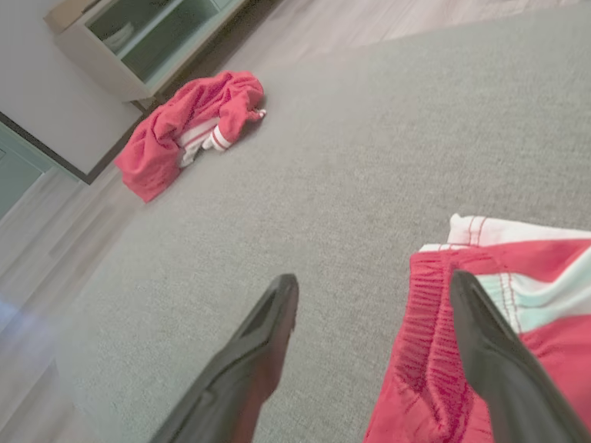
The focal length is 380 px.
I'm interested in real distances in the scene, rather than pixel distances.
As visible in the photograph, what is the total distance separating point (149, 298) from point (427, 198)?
268 mm

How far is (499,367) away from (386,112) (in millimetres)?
267

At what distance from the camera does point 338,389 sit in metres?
0.188

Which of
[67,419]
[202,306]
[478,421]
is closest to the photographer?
[478,421]

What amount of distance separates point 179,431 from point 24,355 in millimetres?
1674

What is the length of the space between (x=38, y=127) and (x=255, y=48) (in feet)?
3.492

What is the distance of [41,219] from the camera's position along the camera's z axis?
7.578ft

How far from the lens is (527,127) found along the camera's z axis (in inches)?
8.08

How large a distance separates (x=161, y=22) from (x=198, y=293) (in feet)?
6.854

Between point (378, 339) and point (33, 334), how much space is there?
5.385ft

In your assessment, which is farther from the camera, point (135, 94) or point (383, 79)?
point (135, 94)

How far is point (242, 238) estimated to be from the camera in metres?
0.320

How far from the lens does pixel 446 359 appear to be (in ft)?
0.433

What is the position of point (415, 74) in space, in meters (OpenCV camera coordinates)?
(0.102, -0.125, 0.319)

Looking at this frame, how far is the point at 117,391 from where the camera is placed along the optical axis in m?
0.332

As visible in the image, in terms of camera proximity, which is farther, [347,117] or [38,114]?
[38,114]

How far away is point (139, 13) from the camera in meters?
2.024

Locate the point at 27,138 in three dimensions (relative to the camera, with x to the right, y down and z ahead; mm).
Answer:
(-1206, -370, 1976)

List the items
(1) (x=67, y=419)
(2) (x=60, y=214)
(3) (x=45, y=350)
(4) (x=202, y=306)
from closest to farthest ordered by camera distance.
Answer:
(4) (x=202, y=306) → (1) (x=67, y=419) → (3) (x=45, y=350) → (2) (x=60, y=214)

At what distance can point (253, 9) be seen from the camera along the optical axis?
249.6 cm

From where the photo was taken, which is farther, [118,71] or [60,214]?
[60,214]

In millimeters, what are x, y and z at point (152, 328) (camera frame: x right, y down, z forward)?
(-118, 90, 336)

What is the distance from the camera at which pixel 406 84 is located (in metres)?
0.316
